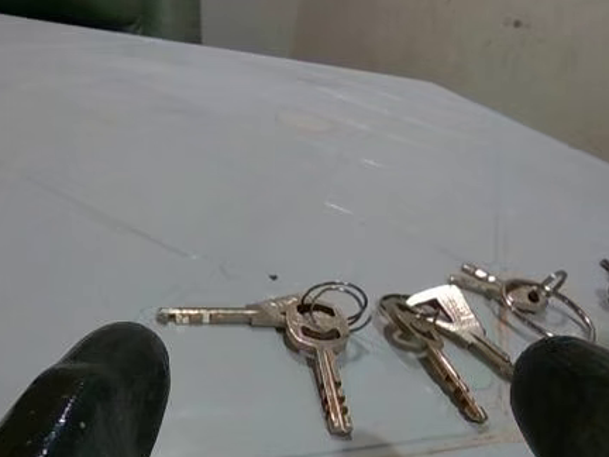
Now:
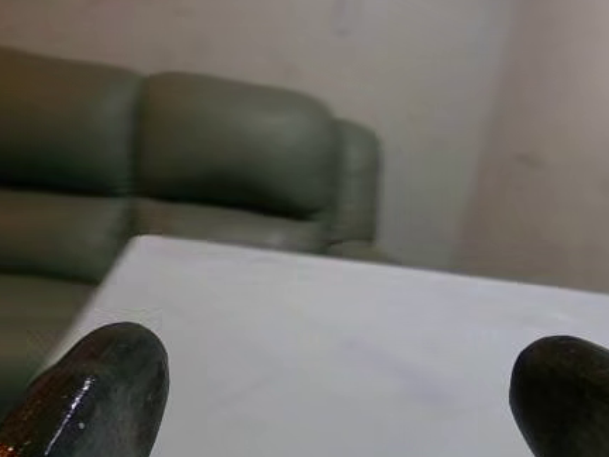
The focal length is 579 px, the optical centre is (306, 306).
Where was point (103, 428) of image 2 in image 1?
on the gripper
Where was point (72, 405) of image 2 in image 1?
on the gripper
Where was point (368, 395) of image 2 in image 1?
[116, 105]
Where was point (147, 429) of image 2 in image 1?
on the gripper
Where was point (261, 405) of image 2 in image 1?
out of view
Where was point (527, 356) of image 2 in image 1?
on the gripper
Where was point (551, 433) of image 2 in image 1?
on the gripper
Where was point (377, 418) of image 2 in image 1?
[119, 118]
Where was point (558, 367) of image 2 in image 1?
on the gripper
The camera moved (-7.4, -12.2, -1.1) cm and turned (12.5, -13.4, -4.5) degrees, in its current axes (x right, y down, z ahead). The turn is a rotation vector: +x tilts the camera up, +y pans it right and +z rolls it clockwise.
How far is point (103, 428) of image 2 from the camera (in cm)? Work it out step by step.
Match in image 1: it moves with the camera, so can't triangulate
Depth by eye ≈ 7.3 cm
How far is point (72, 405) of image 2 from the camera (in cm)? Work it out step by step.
Match in image 1: it moves with the camera, so can't triangulate
Depth by eye ≈ 7.0 cm
